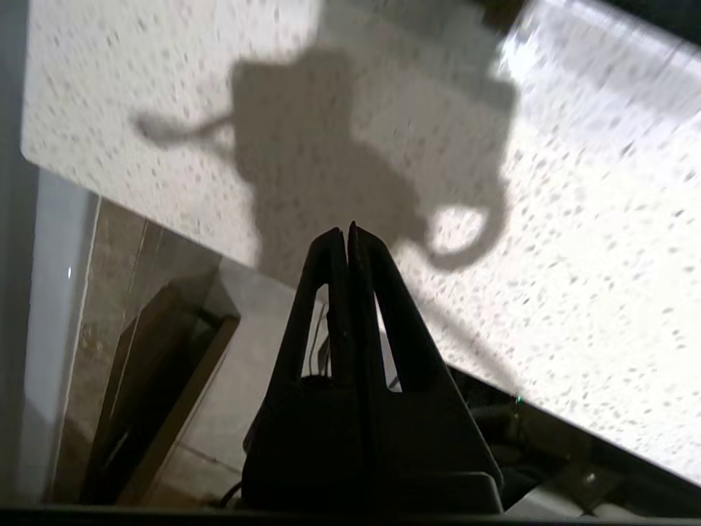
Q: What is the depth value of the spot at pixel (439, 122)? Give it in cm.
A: ~21.2cm
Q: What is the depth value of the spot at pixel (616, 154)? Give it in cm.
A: ~21.0cm
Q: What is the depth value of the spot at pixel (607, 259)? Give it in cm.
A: ~23.2cm
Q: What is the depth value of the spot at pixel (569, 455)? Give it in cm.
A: ~45.8cm
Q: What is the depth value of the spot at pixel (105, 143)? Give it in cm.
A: ~23.4cm
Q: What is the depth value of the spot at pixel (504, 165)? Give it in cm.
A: ~21.8cm
